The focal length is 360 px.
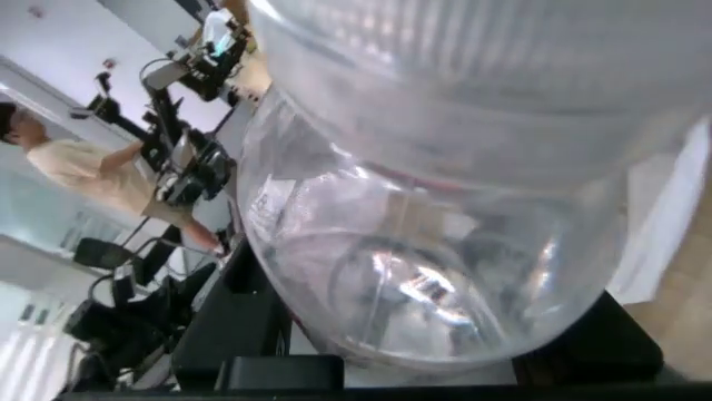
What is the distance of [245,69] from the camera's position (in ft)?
4.491
